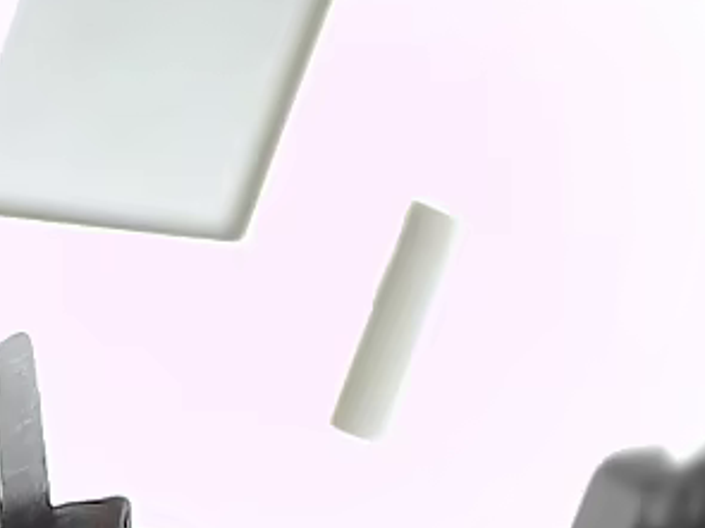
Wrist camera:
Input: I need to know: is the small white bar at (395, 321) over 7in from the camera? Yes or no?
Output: yes
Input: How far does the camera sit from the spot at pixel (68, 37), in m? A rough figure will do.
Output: The depth is 0.27m.
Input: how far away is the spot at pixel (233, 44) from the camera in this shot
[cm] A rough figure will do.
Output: Roughly 30cm from the viewpoint.
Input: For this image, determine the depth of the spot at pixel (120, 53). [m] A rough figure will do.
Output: Estimated at 0.28m.
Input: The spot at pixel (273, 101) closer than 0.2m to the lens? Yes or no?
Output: no
